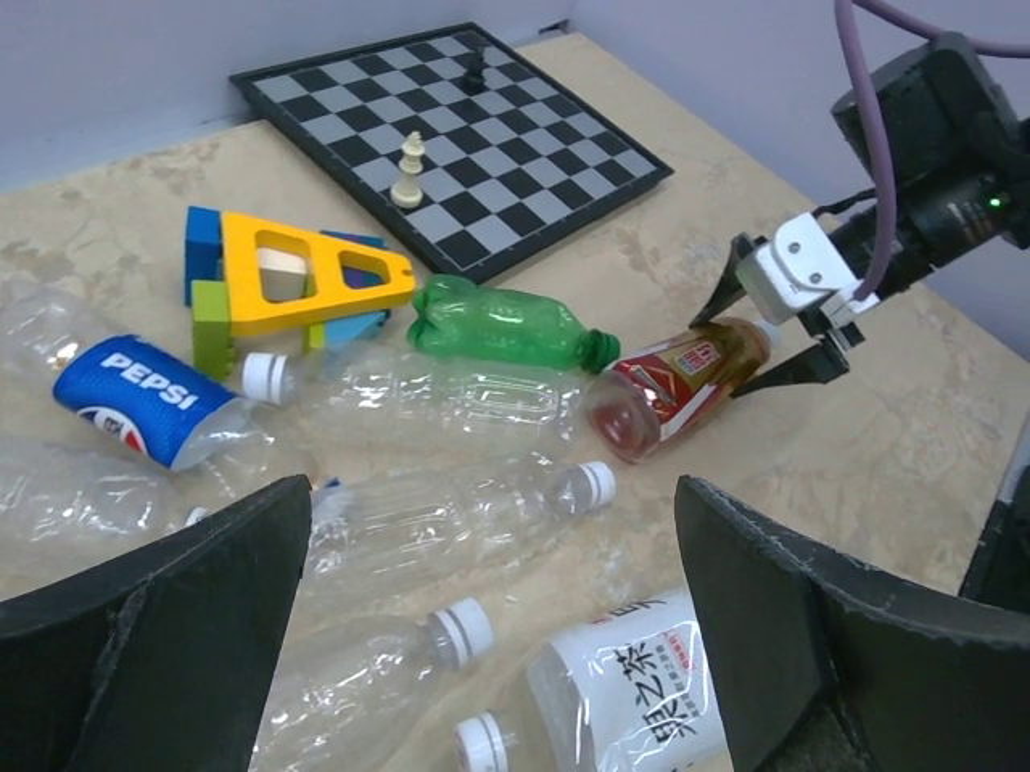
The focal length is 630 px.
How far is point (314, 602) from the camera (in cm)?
33.2
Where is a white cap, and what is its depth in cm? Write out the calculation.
Pixel: (477, 735)
Endpoints: (458, 748), (503, 741)
Size in the image = √((503 - 458)² + (748 - 741)²) = 46 px
Physical size ≈ 2.1 cm
Distance from the camera = focal length · physical size / size in the image = 630 · 2.1 / 46 = 28.8 cm
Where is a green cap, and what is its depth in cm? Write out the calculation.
Pixel: (599, 346)
Endpoints: (592, 371), (605, 333)
Size in the image = √((605 - 592)² + (371 - 333)²) = 40 px
Physical size ≈ 3.1 cm
Distance from the camera = focal length · physical size / size in the image = 630 · 3.1 / 40 = 48.8 cm
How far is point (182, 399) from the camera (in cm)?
34.3
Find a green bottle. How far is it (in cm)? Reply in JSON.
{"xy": [467, 320], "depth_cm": 42.4}
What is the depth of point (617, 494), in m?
0.444
